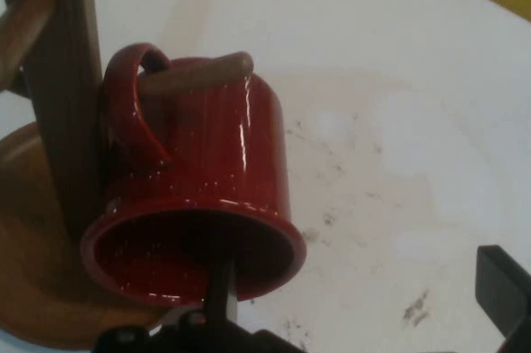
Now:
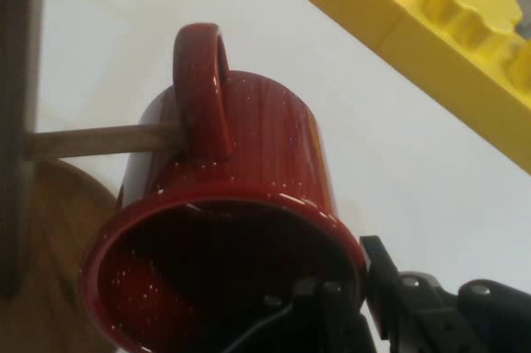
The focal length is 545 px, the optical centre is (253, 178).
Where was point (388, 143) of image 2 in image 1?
[446, 53]
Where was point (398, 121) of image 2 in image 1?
[455, 29]
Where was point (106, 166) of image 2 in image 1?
hidden
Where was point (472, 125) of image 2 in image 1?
out of view
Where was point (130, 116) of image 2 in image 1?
hidden
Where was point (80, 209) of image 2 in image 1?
hidden
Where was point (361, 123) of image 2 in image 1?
[415, 37]
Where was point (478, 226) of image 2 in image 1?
out of view
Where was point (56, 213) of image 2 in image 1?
hidden
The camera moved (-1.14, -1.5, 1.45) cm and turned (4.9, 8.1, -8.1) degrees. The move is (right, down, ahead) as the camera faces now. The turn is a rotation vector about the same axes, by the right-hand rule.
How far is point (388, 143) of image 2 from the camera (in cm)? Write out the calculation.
Same point in image 1: (446, 53)
Lens distortion: small
Corrected for the turn = (446, 53) rotated by (-4.9, -8.1, 8.1) degrees = (373, 127)
Disparity in y = 127 - 143 = -16 px
Pixels from centre = 127 - 178 = -51 px
Depth = (focal length × move down - pixels from centre × move ahead) / disparity = (545 × (-1.5) - (-51) × 1.45) / (-16) = (-817.5 - (-73.95)) / (-16) = -743.55 / (-16) = 46.5 cm
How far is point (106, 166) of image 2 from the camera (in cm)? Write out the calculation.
Same point in image 1: hidden, so can't triangulate
Depth ≈ 35.7 cm
